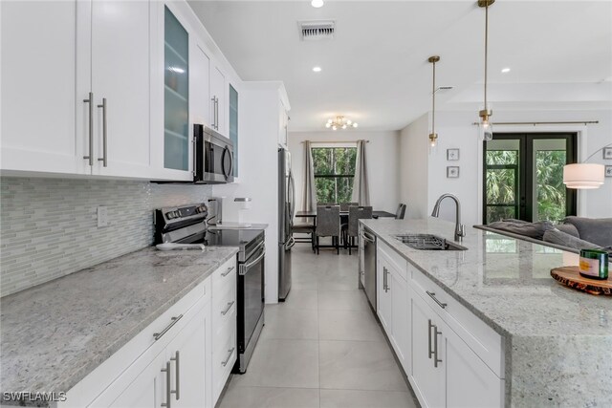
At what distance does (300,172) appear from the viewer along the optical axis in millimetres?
7031

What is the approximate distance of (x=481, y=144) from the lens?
5.27 meters

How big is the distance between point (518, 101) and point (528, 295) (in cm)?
516

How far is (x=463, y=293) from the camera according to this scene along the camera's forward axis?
1095 millimetres

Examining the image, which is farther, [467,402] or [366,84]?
[366,84]

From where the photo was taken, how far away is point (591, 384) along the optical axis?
812 millimetres

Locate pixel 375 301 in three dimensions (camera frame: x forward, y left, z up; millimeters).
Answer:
(2814, -663, -933)

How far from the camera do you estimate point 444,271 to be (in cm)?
138

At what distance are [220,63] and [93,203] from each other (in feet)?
5.41

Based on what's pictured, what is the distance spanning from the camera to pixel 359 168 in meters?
6.88

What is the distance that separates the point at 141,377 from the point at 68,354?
0.29 metres

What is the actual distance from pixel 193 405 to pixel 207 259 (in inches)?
26.6

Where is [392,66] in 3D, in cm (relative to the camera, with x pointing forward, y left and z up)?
(332, -98, 155)

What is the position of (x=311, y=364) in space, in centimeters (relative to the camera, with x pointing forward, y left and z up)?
(216, -4, -118)

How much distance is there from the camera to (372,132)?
7031 millimetres

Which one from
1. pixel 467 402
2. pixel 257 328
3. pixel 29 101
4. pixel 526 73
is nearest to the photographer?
pixel 29 101

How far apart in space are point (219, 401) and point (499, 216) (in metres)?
5.58

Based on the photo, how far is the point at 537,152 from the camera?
5.34 m

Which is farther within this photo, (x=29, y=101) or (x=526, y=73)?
(x=526, y=73)

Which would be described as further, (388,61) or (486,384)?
(388,61)

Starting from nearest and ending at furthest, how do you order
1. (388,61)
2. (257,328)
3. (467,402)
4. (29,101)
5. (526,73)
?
(29,101), (467,402), (257,328), (388,61), (526,73)

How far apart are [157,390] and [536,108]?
6.51m

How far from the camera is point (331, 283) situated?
13.3 feet
